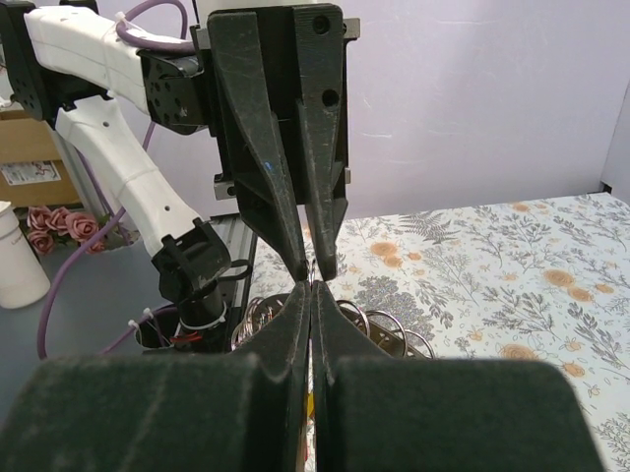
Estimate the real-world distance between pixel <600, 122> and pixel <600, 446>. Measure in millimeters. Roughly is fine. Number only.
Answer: 660
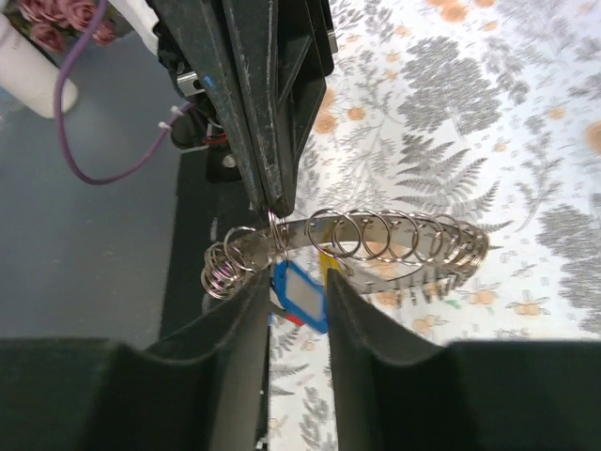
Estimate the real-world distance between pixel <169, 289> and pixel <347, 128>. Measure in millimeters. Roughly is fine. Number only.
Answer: 275
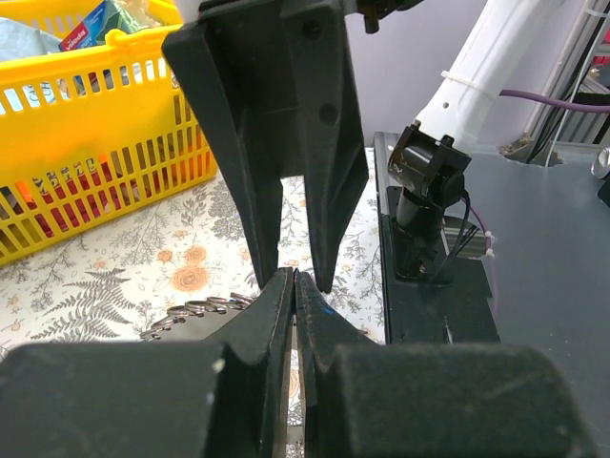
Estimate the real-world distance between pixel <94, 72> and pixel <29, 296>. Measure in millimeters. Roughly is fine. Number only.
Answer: 266
